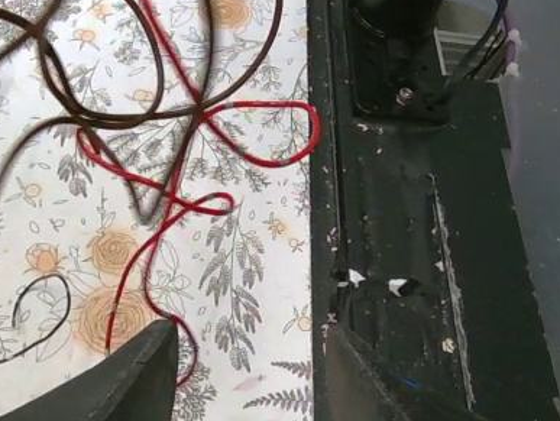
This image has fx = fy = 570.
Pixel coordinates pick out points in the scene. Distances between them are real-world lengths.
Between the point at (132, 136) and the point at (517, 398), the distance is 279 mm.
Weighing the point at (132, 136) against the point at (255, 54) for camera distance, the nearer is the point at (132, 136).
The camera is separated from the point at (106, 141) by 361 mm.
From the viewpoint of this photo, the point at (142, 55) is 406 mm away.
